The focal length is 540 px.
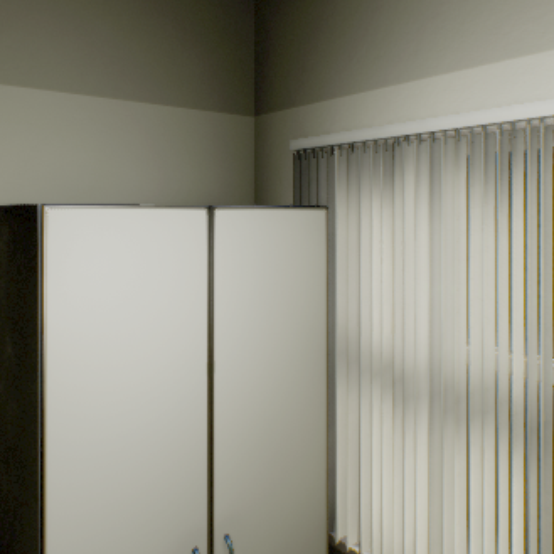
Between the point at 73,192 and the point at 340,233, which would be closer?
the point at 73,192

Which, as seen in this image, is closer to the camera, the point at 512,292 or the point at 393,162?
the point at 512,292

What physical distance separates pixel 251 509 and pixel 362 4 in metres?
2.06

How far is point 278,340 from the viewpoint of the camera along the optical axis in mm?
2153

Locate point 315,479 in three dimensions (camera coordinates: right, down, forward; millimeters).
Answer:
(132, 803, 2364)

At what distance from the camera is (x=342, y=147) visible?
235 centimetres

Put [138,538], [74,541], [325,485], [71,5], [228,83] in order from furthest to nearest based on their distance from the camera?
[228,83] > [325,485] > [71,5] > [138,538] > [74,541]

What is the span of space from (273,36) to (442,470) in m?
2.02

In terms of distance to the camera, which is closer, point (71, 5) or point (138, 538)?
point (138, 538)

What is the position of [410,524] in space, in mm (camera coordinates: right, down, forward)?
(465, 899, 2240)

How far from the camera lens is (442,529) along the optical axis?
2.06 metres

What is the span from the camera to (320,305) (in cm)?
230

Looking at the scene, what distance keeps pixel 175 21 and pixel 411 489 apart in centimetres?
222

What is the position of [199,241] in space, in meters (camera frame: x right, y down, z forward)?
(-0.28, -0.13, 1.85)

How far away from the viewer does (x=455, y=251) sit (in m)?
1.94

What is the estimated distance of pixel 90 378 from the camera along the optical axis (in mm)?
1622

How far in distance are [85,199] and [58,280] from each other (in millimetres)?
774

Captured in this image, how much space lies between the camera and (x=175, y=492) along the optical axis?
1.89 m

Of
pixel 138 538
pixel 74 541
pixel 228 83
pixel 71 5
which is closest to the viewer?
pixel 74 541

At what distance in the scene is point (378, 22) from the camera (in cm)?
219

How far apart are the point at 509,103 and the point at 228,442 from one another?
1.51 m

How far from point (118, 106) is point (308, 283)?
1.13 metres

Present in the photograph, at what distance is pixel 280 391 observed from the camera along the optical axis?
2.18 meters
